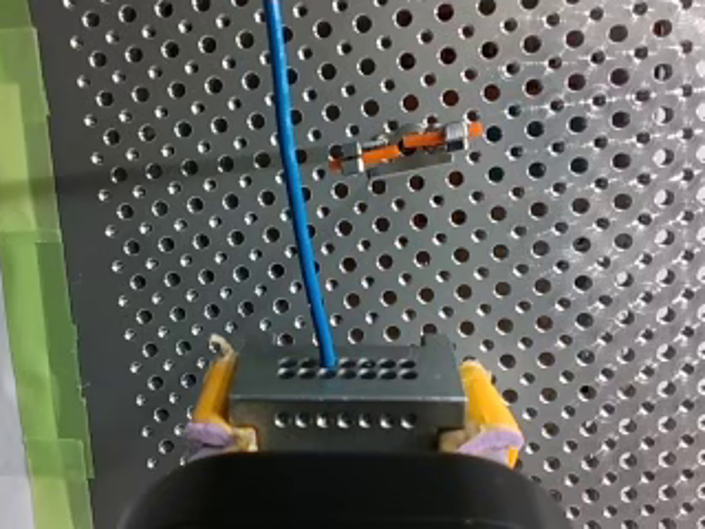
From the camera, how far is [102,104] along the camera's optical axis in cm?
35.9

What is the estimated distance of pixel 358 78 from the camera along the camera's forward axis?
339 mm

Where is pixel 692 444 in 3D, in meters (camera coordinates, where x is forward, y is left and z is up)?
(0.357, -0.182, -0.096)

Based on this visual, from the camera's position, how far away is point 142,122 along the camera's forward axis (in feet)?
1.165

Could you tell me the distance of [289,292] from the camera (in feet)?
1.194

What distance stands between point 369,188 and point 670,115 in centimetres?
15.0

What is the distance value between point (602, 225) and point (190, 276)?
0.727 ft

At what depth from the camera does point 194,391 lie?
381 millimetres

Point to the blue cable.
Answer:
(300, 199)

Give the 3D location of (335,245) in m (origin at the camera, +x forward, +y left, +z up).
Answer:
(0.357, 0.009, 0.010)

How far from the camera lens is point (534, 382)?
359 mm

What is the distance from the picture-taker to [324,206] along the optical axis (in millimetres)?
353

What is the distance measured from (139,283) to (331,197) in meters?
0.122

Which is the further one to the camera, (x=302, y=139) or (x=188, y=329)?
(x=188, y=329)

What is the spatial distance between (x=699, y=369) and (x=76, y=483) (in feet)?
1.191

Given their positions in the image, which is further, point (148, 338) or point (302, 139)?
point (148, 338)

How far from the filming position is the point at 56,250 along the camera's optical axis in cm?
37.5

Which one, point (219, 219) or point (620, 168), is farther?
point (219, 219)

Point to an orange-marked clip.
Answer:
(404, 150)
